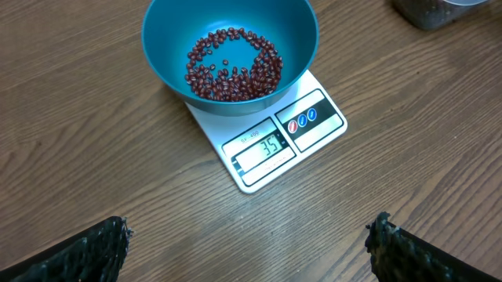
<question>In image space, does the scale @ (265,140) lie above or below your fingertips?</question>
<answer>above</answer>
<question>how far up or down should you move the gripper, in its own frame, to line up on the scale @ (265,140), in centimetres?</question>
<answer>5.5 centimeters down</answer>
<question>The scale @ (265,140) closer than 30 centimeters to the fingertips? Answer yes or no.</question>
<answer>yes</answer>
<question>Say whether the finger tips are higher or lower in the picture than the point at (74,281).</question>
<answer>higher</answer>
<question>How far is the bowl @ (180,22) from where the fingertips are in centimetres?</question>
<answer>26.4 centimeters</answer>
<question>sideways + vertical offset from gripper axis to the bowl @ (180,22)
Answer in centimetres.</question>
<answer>8.0 centimeters left and 6.8 centimeters up</answer>
